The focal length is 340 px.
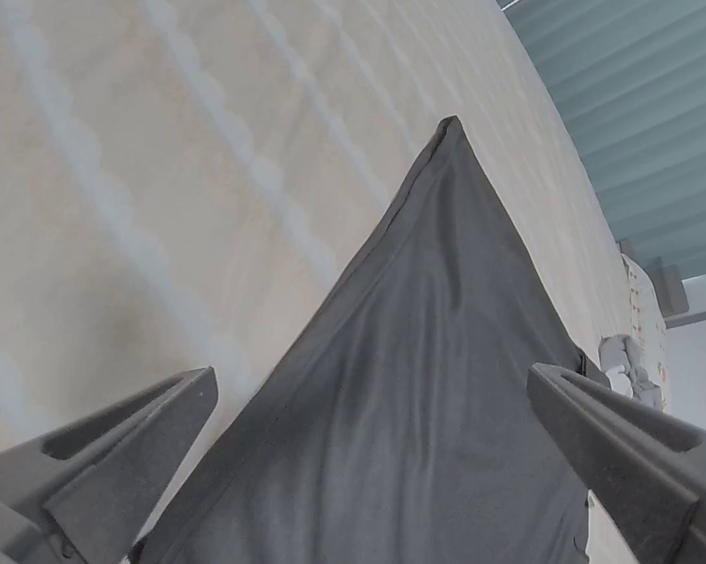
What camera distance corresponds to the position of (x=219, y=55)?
6.34 inches

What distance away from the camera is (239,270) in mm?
159

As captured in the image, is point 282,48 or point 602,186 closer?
point 282,48

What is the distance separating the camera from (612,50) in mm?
950

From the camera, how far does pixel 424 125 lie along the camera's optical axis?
0.295 meters

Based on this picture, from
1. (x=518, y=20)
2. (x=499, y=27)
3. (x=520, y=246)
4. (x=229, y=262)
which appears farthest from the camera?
(x=518, y=20)

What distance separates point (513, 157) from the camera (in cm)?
45.4

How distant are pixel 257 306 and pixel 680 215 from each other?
1.983m

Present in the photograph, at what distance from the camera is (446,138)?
29.7cm

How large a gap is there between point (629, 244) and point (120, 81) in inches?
81.60

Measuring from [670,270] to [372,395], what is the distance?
209.1 cm

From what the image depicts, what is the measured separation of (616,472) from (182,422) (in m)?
0.102

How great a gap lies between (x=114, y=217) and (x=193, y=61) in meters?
0.097

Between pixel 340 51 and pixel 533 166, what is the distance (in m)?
0.430

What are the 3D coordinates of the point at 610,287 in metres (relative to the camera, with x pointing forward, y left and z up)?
(0.826, -0.727, -0.048)

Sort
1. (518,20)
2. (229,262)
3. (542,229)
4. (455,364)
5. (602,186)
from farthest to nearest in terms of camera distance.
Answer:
(602,186) > (518,20) > (542,229) > (455,364) > (229,262)

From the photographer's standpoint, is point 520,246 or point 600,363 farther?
point 600,363

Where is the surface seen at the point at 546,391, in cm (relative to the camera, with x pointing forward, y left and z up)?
(8.4, -5.1, -3.1)

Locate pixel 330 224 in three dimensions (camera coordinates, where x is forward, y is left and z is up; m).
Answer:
(0.201, 0.013, 0.034)

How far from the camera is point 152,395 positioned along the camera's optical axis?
81 millimetres

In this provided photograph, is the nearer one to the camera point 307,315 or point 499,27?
point 307,315

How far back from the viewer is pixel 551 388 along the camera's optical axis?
80 mm

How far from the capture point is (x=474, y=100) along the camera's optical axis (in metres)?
0.398
